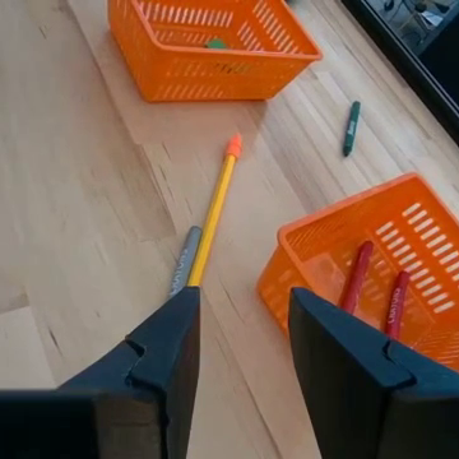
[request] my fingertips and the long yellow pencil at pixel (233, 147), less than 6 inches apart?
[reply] No
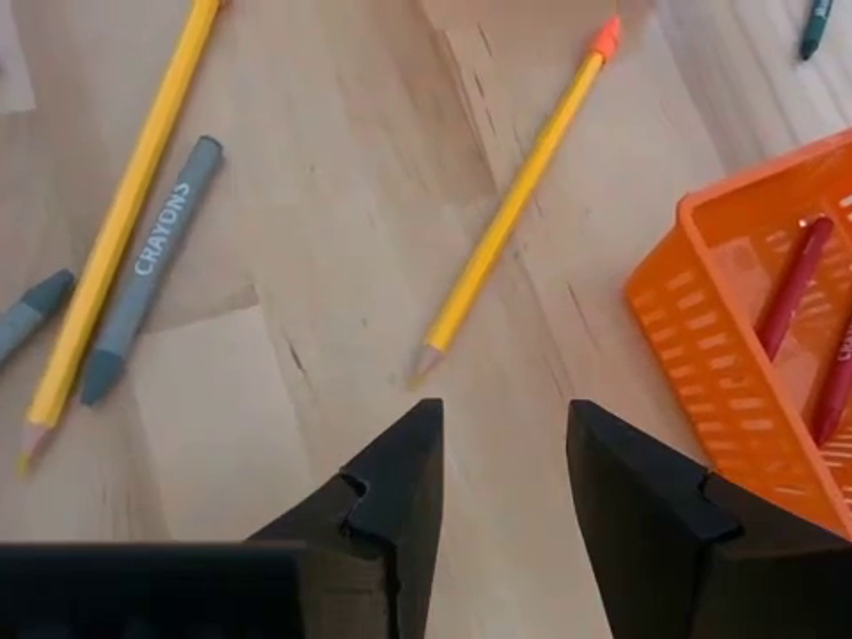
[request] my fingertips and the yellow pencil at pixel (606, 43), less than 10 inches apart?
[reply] Yes
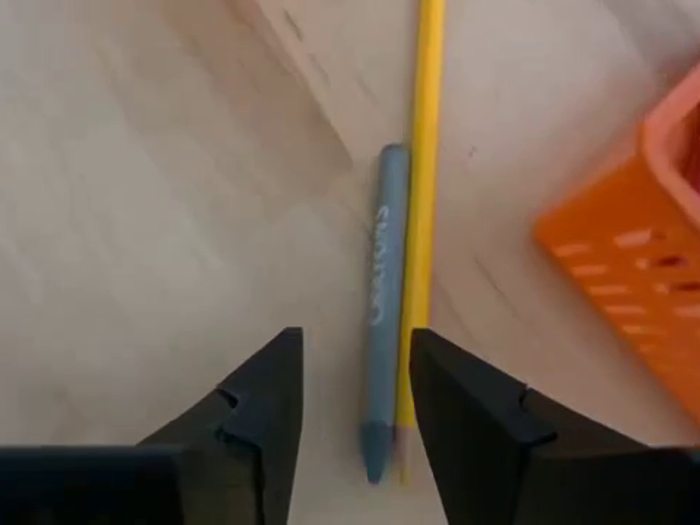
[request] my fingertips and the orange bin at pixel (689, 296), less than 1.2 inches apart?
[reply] No
